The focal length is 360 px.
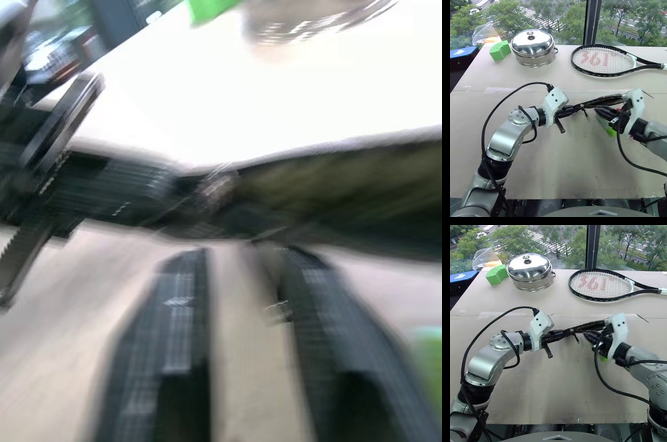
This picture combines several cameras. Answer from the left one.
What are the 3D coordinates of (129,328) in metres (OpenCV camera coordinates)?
(-0.016, 0.019, 0.064)

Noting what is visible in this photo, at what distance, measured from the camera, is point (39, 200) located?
15.2 cm

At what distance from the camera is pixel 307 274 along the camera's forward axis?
0.077 metres

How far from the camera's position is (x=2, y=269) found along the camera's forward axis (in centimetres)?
14.2

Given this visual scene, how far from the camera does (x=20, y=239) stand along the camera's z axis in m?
0.148

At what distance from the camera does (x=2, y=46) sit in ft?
0.376

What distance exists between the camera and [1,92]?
4.88 inches

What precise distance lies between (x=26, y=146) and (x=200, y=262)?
0.098 metres

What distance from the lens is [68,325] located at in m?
0.221

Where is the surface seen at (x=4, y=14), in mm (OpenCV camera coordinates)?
(-69, -66, 111)

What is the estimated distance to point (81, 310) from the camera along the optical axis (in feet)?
0.738

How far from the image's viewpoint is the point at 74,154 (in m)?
0.154

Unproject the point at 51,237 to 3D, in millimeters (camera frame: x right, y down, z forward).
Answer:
(-78, 8, 162)
